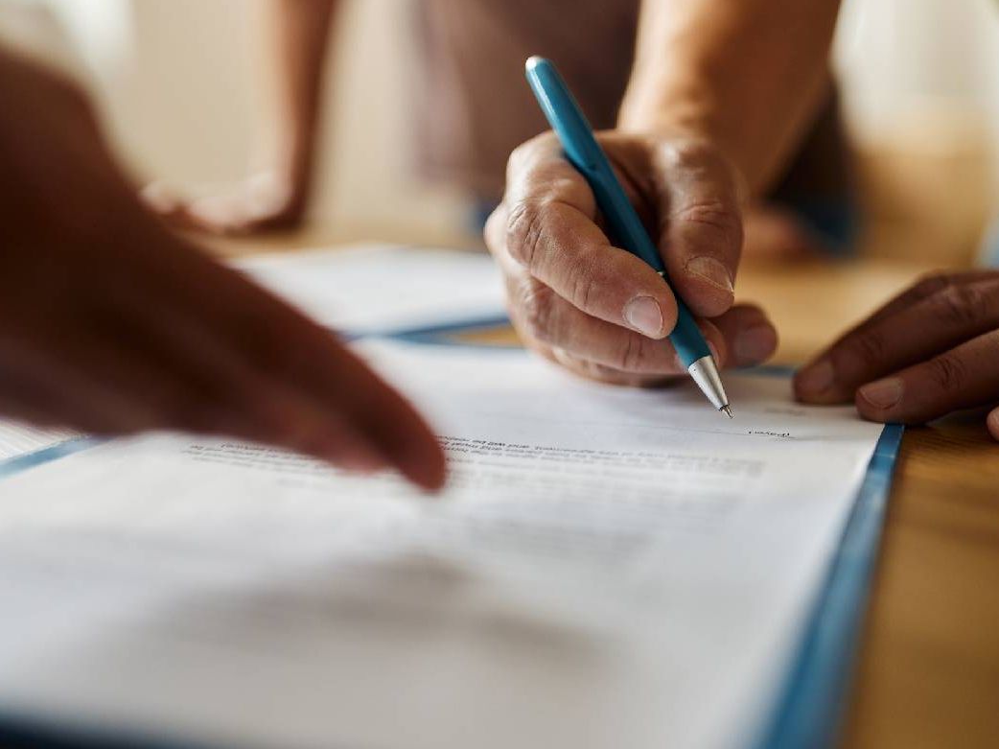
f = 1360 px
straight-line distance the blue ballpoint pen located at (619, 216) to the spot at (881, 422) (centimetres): 10.1
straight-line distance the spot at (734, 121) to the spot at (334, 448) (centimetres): 28.4
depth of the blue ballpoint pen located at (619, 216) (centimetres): 42.0
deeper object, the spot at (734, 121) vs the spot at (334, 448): spot at (734, 121)
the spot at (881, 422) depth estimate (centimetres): 40.0
